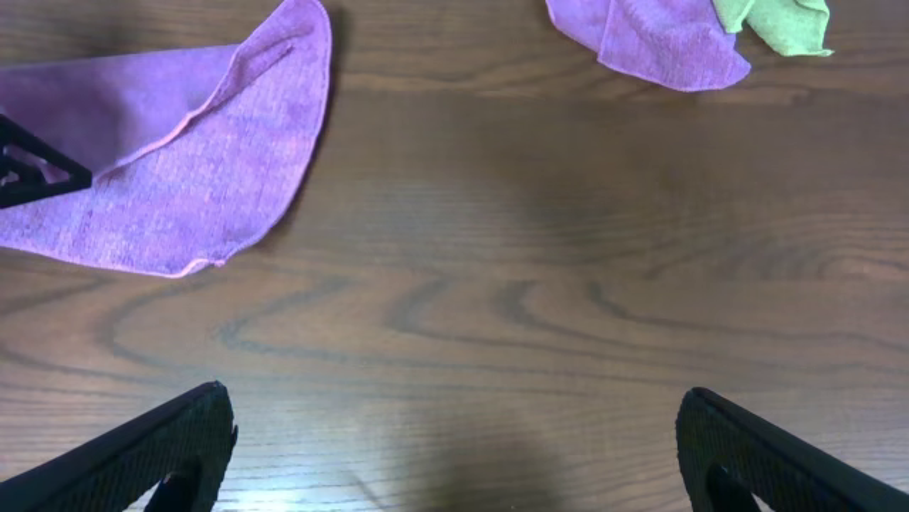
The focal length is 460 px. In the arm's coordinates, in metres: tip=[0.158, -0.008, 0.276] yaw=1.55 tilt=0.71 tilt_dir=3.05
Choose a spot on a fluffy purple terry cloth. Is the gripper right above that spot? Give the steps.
Fluffy purple terry cloth: at (191, 123)
Going straight down, the gripper lands at: (431, 396)
Gap right in the picture ≈ -0.220 m
Gap up in the picture ≈ 0.233 m
Picture right, in the arm's axes = (cos(yaw), sin(yaw)) = (cos(1.55), sin(1.55)) = (0.021, 1.000)
Picture up, in the arm's axes = (-sin(yaw), cos(yaw)) = (-1.000, 0.021)
Move = gap right * picture right + gap up * picture up = -0.220 * (0.021, 1.000) + 0.233 * (-1.000, 0.021) = (-0.238, -0.215) m
New position = tip + move = (0.158, -0.008) + (-0.238, -0.215) = (-0.080, -0.223) m
Length of the move = sqrt((-0.238)^2 + (-0.215)^2) = 0.321 m
Lined up (within 0.02 m)? 0.321 >= 0.02, so no
